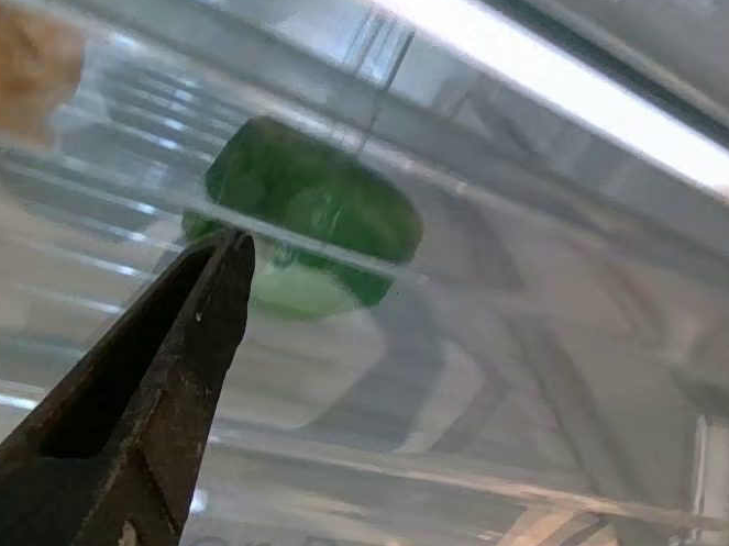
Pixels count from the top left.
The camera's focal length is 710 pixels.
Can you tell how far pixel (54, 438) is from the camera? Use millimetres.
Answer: 83
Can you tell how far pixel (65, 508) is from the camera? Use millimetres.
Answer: 72
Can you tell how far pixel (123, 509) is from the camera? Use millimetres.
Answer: 78
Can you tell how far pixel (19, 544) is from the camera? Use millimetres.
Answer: 69
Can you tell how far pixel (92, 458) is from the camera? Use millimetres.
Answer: 78
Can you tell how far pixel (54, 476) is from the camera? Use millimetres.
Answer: 76
